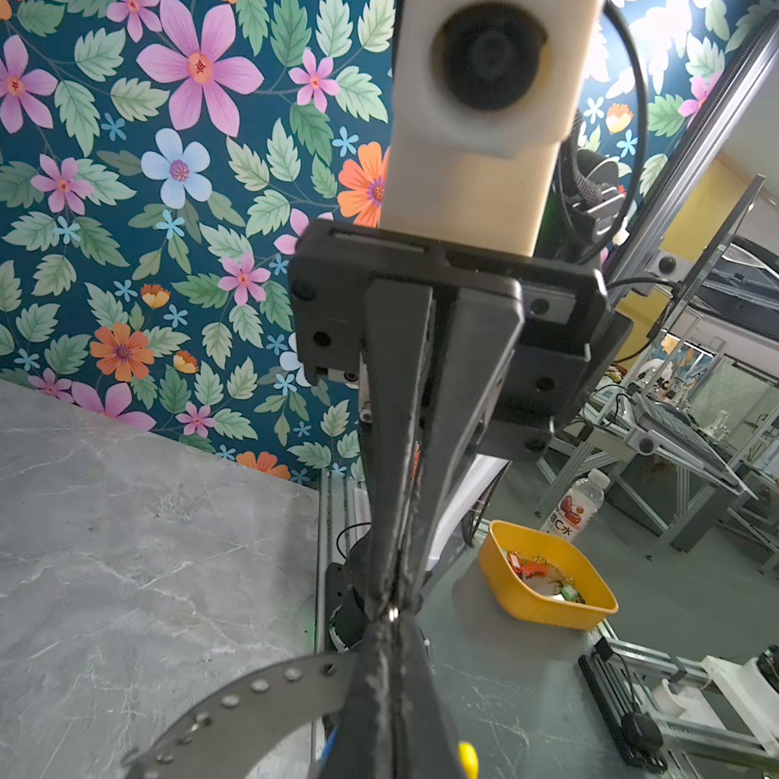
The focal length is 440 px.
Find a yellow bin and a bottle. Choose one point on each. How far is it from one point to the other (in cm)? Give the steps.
Yellow bin: at (522, 607), depth ≈ 68.5 cm
Bottle: at (570, 517), depth ≈ 90.2 cm
Offset across the image ≈ 17.9 cm
Depth offset = 90.2 − 68.5 = 21.7 cm
Distance = √(offset across the image² + depth offset²) = √(17.9² + 21.7²) = 28.1 cm
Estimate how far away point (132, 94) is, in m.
0.543
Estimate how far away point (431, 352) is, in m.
0.132
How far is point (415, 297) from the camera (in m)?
0.132
